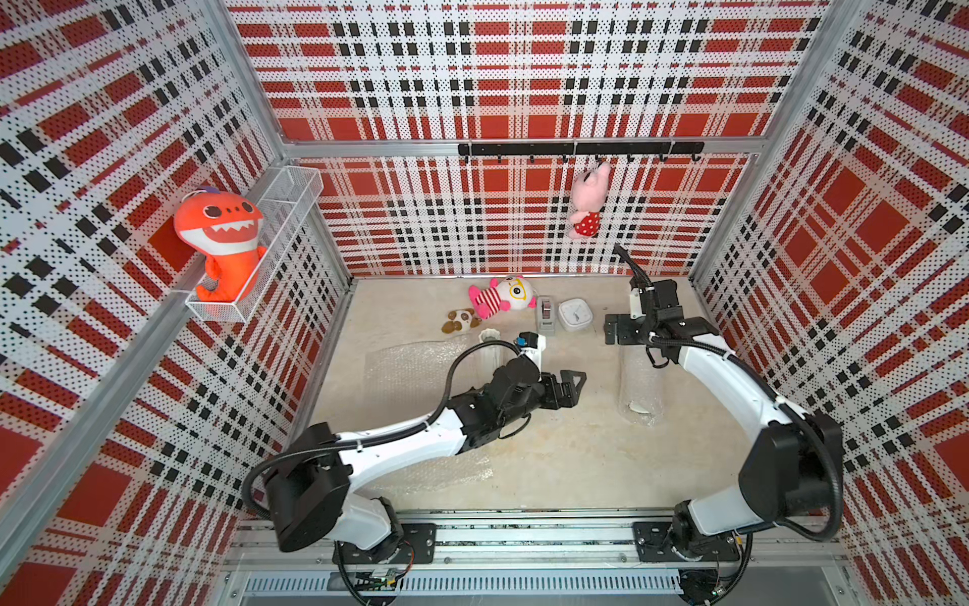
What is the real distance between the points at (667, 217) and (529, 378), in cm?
79.2
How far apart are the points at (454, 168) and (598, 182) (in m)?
0.379
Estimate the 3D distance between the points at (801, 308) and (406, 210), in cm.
103.4
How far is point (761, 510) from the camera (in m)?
0.463
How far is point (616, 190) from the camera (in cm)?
104.0
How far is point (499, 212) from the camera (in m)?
1.098
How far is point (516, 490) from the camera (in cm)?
82.0
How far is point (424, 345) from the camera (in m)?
1.035
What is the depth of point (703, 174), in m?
0.991
